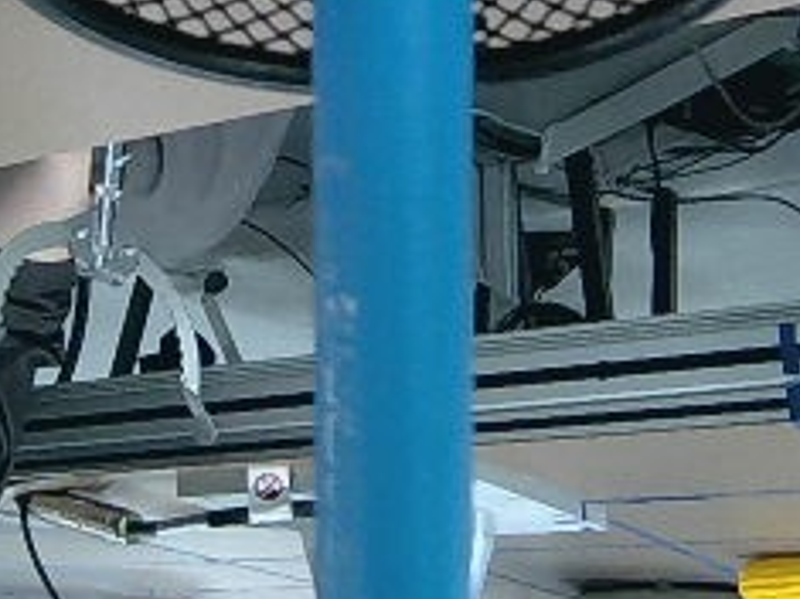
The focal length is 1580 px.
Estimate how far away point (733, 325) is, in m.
1.03
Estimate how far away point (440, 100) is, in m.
0.14
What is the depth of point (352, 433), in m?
0.14
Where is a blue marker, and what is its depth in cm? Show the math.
Pixel: (389, 35)
Edge pixels: (319, 427), (472, 426)
Size in the image = sqrt((472 - 319)^2 + (427 - 426)^2) = 153 px
Physical size: about 1.4 cm
Depth = focal length * physical size / size in the image = 1580 * 1.4 / 153 = 14.5 cm
